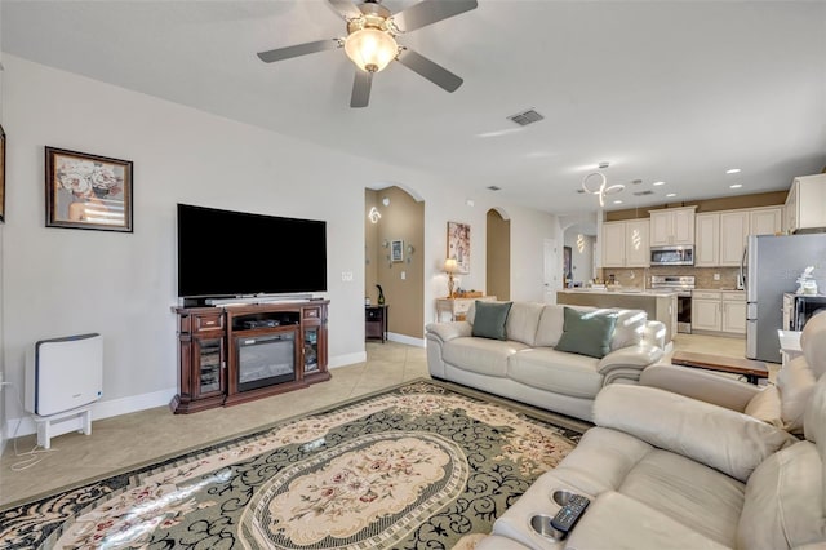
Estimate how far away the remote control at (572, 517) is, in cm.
106.8
